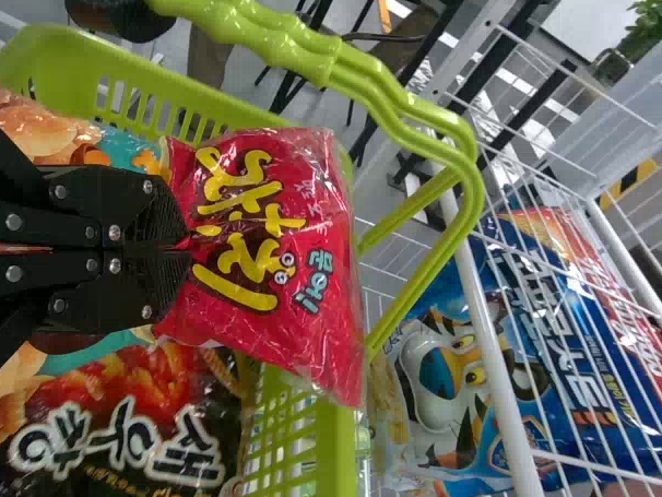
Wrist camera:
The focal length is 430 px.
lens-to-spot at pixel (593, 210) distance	50cm
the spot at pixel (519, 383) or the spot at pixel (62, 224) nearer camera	the spot at pixel (62, 224)
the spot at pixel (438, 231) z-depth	217cm
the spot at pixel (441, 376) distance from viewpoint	43cm
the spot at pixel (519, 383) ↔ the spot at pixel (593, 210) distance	25cm
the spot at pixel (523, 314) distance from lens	41cm
